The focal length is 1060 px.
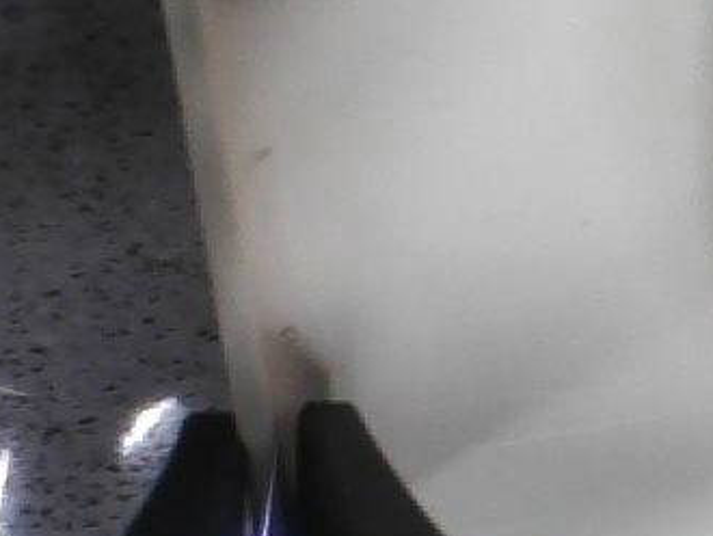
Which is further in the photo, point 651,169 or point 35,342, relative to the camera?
point 35,342

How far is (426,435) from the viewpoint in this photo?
5.30 inches

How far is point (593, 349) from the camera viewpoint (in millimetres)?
137

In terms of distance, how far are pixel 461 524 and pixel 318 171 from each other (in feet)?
0.163

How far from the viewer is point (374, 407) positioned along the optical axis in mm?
132

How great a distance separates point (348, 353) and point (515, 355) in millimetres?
21

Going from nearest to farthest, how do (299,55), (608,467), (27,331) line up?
(299,55) → (608,467) → (27,331)

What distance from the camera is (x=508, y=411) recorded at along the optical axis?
0.447ft

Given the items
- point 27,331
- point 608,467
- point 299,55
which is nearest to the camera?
point 299,55

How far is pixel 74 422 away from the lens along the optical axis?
0.228 metres

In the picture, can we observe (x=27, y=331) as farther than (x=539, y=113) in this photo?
Yes

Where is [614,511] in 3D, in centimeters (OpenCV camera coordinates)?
(3.3, 3.1, 14.4)

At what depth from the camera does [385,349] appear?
0.427 feet

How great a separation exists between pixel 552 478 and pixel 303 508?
0.051 m

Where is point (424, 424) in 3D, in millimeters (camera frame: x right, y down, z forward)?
(8, 19, 134)

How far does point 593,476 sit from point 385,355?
1.30 inches

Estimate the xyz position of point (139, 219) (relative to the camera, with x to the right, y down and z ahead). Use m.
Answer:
(-0.047, -0.010, 0.229)

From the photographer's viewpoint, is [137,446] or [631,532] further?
[137,446]

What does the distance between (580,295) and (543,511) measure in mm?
29

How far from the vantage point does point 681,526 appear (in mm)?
147

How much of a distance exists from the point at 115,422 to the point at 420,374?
0.381 ft

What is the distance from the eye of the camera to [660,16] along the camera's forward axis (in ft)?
0.417

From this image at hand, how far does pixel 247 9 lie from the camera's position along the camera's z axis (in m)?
0.116
